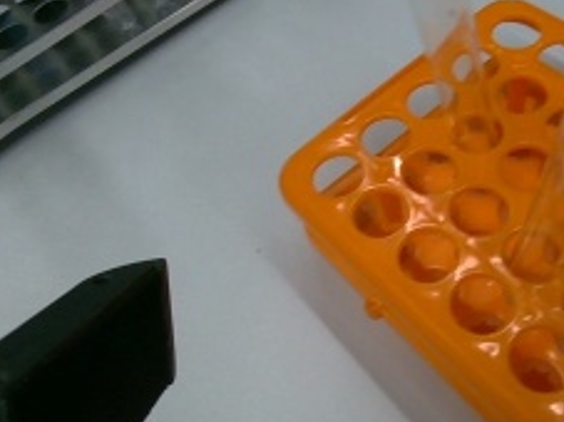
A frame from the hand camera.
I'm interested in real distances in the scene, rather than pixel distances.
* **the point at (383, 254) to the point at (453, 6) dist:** 2.9 inches
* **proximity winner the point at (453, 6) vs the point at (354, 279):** the point at (453, 6)
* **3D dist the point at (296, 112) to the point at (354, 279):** 4.5 inches
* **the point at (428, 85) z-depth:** 8.0 inches
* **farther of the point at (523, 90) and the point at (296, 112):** the point at (296, 112)
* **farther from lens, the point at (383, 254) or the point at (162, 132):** the point at (162, 132)
